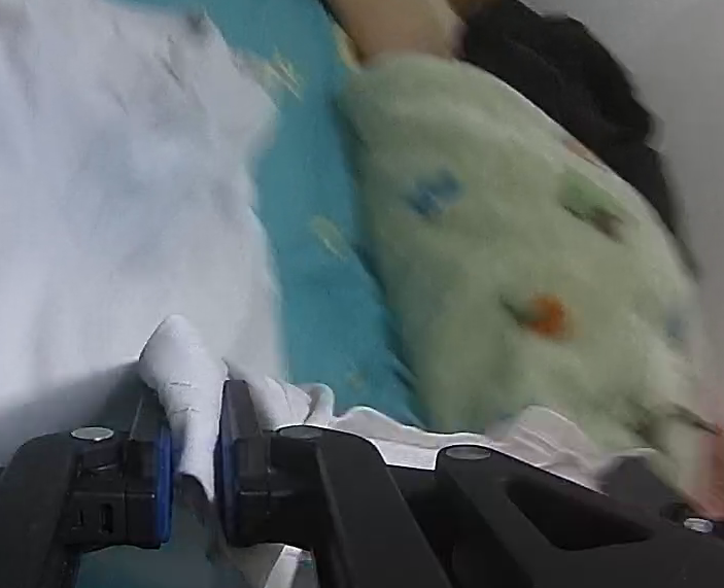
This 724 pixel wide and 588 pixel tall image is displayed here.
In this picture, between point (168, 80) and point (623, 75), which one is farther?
point (623, 75)

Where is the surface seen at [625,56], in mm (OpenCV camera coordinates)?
(532, -442, 1398)

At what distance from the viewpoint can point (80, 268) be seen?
1.391 ft

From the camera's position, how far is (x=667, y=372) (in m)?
0.68

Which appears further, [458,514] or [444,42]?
[444,42]

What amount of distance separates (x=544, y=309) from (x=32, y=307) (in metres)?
0.44

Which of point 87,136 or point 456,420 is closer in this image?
point 87,136

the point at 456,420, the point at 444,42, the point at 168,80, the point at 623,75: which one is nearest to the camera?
the point at 168,80

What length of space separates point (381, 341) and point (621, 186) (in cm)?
29.1

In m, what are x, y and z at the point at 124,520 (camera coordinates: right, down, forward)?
(-0.031, 0.032, 0.099)

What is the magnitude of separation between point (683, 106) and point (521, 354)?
872 mm

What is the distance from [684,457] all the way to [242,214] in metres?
0.47

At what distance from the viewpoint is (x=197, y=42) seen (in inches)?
24.05

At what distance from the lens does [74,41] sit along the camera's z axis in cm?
50.8

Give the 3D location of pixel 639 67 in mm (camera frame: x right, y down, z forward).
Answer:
(562, -422, 1407)

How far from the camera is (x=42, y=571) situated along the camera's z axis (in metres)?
0.07

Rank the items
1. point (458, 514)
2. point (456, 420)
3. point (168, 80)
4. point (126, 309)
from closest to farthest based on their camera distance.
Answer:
point (458, 514) → point (126, 309) → point (168, 80) → point (456, 420)

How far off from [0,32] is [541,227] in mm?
482

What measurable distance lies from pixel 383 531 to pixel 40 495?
4.0 centimetres

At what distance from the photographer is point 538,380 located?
65.0 cm

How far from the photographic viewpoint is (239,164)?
585 millimetres

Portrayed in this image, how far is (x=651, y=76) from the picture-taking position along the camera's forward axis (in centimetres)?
137.8

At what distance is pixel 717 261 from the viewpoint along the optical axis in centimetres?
112.0
